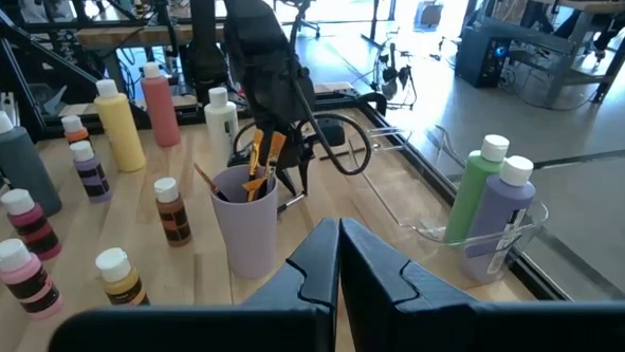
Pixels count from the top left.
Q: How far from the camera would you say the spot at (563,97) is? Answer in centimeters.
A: The spot at (563,97) sits about 304.0 cm away.
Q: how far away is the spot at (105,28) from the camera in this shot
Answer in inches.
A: Around 61.0 in.
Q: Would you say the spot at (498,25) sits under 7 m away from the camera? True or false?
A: True
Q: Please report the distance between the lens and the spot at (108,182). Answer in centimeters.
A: About 59.9 cm.
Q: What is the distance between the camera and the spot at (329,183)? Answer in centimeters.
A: Approximately 60.9 cm.
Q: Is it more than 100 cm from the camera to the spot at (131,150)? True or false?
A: False
